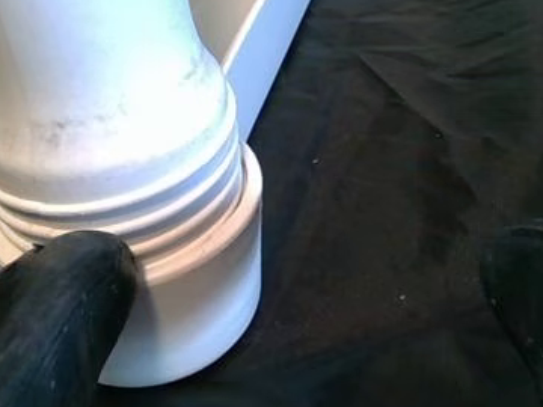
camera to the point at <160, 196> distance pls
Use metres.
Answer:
0.092
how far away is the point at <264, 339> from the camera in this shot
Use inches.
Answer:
5.1
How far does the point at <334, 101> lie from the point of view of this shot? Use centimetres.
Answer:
19.5
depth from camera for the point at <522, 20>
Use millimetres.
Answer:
222
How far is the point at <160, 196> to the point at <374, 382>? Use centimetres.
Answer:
5.9
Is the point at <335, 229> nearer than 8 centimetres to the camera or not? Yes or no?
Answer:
no
